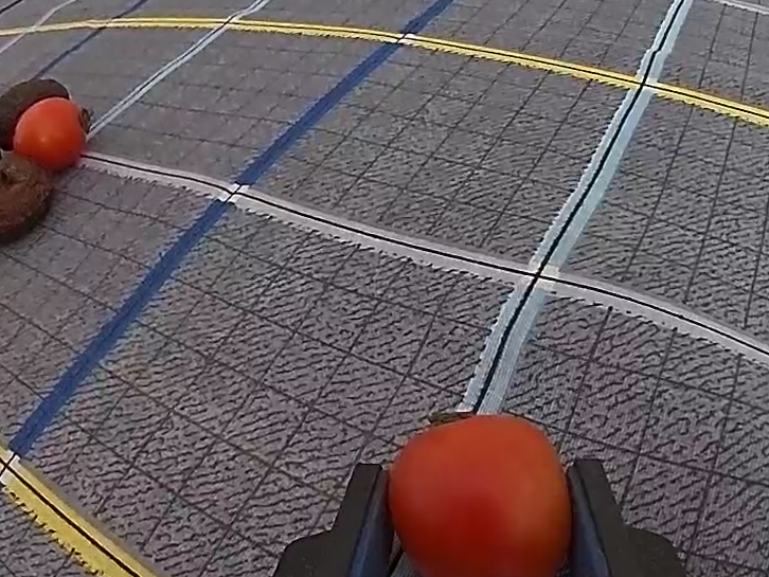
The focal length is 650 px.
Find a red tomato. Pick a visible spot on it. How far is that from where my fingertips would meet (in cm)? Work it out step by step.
Where the fingertips would meet: at (482, 496), depth ~ 12.9 cm
Red tomato: at (478, 493), depth ~ 10.2 cm
Ahead = object depth - fingertip depth = 10.2 - 12.9 = -2.7 cm
Right of the fingertips ~ -0.1 cm
Down from the fingertips ~ -0.8 cm
Distance = sqrt(ahead**2 + right**2 + down**2) = sqrt((-2.7)**2 + (-0.1)**2 + (-0.8)**2) = 2.8 cm
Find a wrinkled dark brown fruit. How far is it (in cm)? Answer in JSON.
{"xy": [13, 197], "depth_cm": 18.4}
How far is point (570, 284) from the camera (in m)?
0.16
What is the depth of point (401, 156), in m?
0.20
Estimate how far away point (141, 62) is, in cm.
27.3
